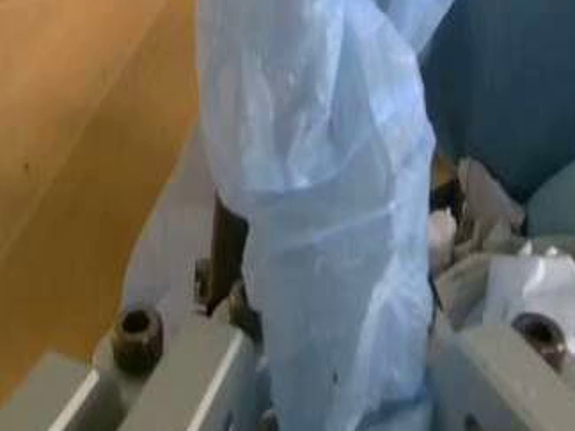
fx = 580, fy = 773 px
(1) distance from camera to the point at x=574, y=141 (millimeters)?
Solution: 205 millimeters
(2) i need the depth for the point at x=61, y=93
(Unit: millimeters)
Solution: 391 millimeters
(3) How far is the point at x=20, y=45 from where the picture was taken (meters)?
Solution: 0.393 meters
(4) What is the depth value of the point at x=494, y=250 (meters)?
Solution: 0.191 meters
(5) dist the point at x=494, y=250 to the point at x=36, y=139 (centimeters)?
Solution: 30.6 centimeters
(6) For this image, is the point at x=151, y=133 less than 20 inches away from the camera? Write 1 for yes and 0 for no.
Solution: 1
